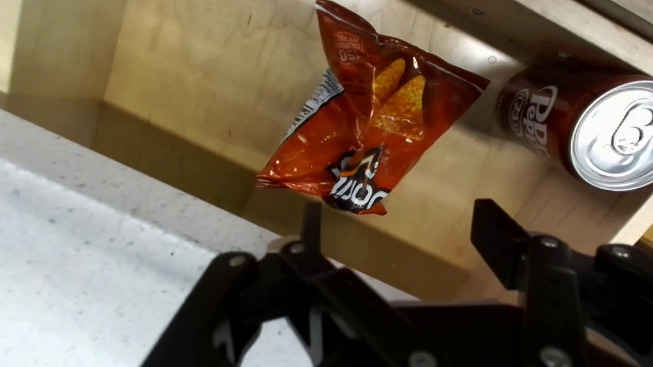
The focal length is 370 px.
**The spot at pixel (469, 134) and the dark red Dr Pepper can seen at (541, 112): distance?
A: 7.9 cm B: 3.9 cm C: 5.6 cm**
A

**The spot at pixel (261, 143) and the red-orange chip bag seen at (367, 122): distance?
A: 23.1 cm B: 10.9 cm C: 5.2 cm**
B

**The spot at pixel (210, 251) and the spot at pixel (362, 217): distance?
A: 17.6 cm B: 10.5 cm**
A

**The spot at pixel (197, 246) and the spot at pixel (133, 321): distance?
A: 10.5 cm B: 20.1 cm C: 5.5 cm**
C

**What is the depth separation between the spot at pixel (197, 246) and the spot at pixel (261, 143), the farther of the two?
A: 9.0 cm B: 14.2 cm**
B

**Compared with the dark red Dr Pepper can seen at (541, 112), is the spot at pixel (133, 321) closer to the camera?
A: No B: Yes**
B

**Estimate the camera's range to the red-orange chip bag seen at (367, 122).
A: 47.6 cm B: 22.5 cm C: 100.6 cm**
B

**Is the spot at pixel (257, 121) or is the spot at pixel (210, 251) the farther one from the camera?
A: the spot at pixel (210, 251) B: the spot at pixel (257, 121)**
B

